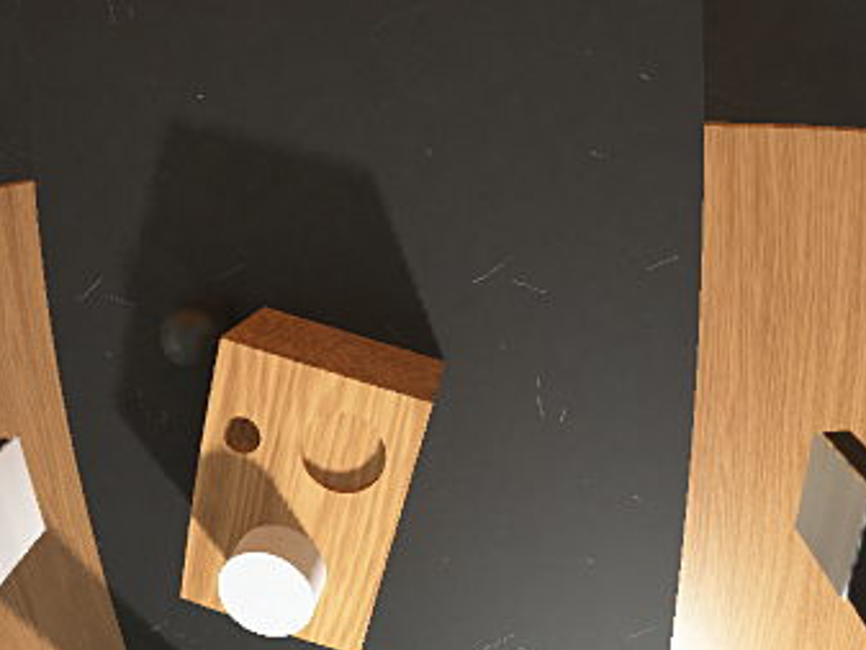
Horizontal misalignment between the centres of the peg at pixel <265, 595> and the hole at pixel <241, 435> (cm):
6.7 centimeters
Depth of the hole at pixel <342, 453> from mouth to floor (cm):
0.6 centimeters
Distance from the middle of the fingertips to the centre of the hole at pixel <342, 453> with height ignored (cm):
10.0 centimeters
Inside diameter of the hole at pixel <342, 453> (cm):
3.8 centimeters
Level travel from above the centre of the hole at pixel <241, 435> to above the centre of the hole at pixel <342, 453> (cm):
4.6 centimeters
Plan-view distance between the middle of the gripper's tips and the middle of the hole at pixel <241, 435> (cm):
12.7 centimeters
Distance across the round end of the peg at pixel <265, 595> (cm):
4.5 centimeters
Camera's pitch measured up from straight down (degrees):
14°
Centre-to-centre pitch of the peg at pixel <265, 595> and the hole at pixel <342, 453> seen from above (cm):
6.8 centimeters
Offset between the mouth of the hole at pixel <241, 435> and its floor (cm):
1.2 centimeters
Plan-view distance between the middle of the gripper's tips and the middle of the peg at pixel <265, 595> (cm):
16.8 centimeters
